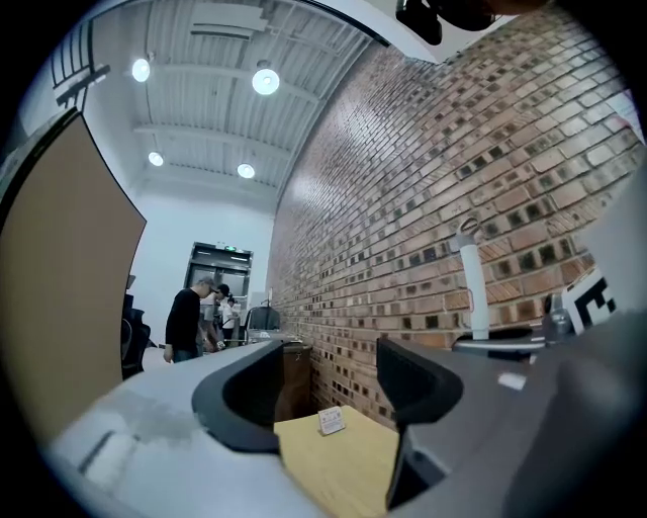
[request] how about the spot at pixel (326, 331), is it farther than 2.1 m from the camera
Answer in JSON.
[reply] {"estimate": false}
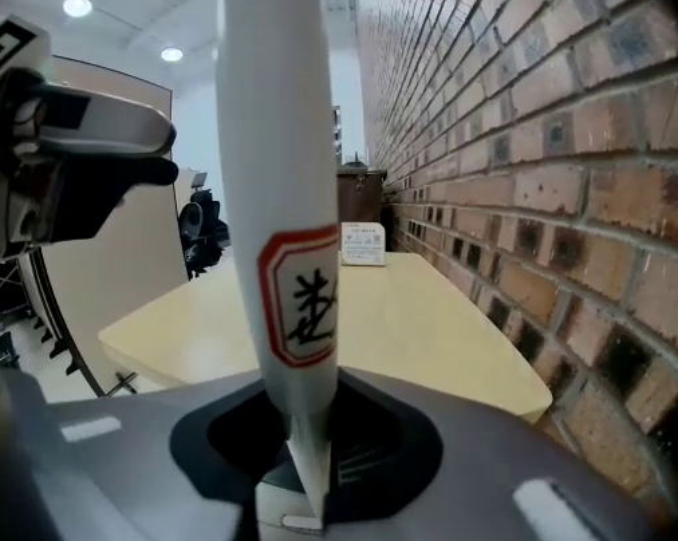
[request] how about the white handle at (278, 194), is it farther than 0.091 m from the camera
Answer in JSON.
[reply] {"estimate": false}
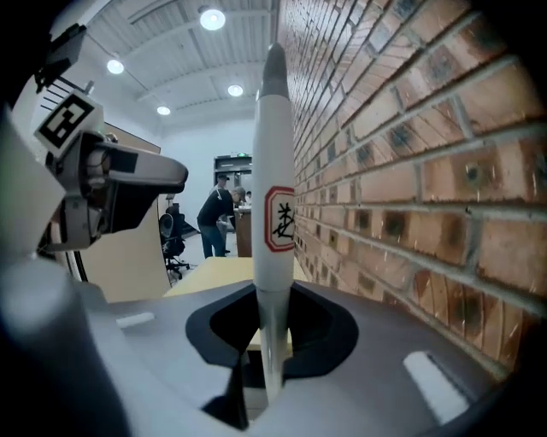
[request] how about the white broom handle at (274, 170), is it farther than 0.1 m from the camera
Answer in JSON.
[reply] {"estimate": false}
